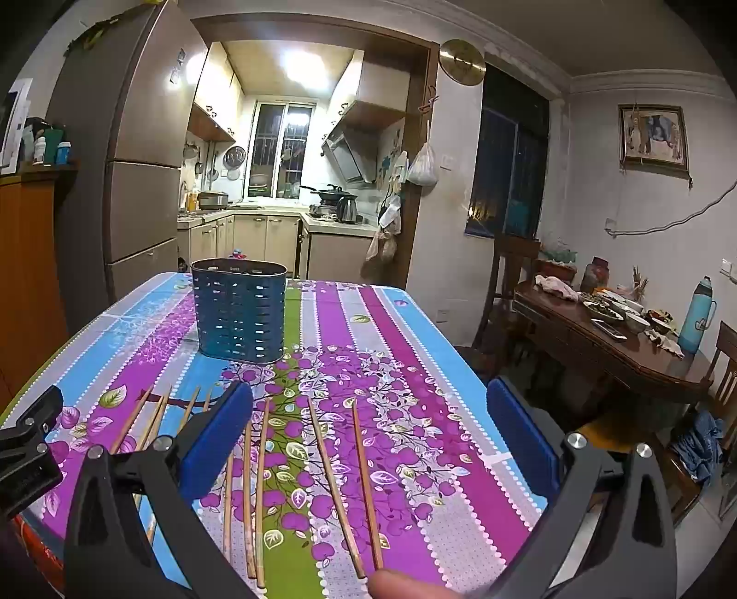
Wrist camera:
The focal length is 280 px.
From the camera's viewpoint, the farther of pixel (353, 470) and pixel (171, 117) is pixel (171, 117).
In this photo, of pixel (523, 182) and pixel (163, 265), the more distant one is pixel (523, 182).
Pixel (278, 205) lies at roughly 3.328 metres from the camera.
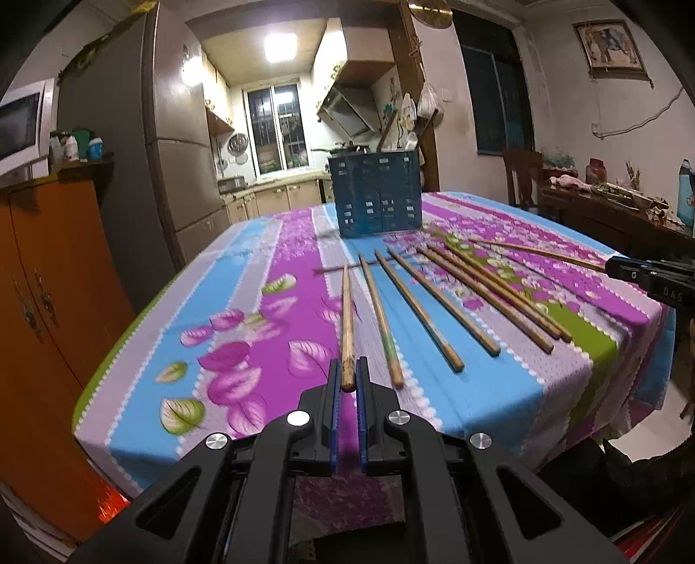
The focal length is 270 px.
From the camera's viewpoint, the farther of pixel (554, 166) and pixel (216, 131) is pixel (216, 131).
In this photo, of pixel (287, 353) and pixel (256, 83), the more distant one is pixel (256, 83).
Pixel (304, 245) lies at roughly 0.443 metres from the camera.
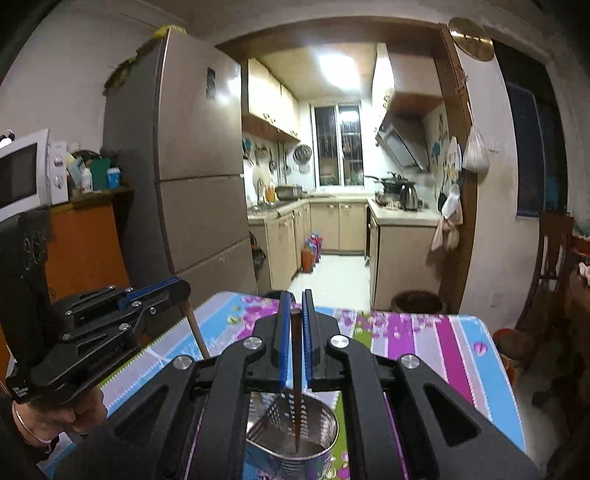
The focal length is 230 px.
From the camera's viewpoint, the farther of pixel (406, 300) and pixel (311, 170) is pixel (311, 170).
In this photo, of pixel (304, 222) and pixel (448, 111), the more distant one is pixel (304, 222).
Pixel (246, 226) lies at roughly 1.234 metres from the camera.
